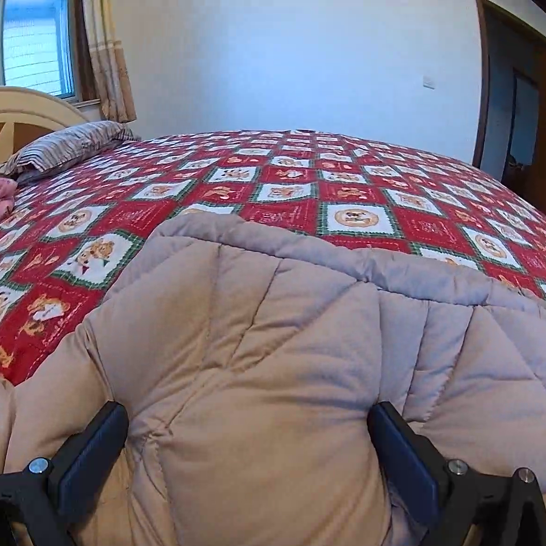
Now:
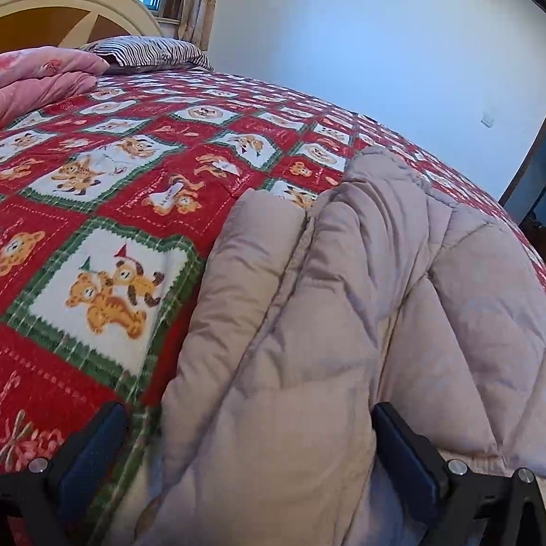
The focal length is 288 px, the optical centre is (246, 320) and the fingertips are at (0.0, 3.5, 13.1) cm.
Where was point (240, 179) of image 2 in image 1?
[61, 322]
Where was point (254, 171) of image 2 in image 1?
[89, 294]
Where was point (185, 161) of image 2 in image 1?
[15, 318]
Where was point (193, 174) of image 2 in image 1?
[14, 338]
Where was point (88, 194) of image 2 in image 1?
out of view
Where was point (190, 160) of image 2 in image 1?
[22, 313]
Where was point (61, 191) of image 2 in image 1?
out of view
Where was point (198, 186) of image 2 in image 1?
[9, 360]
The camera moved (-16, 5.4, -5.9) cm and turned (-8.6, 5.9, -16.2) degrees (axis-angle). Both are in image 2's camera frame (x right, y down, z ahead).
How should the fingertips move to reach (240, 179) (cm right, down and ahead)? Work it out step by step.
Same point in image 1: (61, 322)
Lens distortion: too large to triangulate
Estimated depth: about 24.1 cm
Right of the camera: about -0.5 cm
Down from the camera: about -12.9 cm
From the fingertips = (right, down, depth) - fingertips = (-0.5, -12.9, 24.1) - (0.0, 3.5, 13.1) = (-0.5, -16.4, 11.0) cm
Is that point where the fingertips would close? no
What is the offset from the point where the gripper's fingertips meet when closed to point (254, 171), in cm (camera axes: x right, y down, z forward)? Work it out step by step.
Same point in image 1: (89, 294)
Lens distortion: too large to triangulate
Estimated depth: about 26.3 cm
Right of the camera: about 0.8 cm
Down from the camera: about -15.1 cm
From the fingertips = (right, down, depth) - fingertips = (0.8, -15.1, 26.3) - (0.0, 3.5, 13.1) = (0.8, -18.6, 13.2) cm
Is that point where the fingertips would close? no
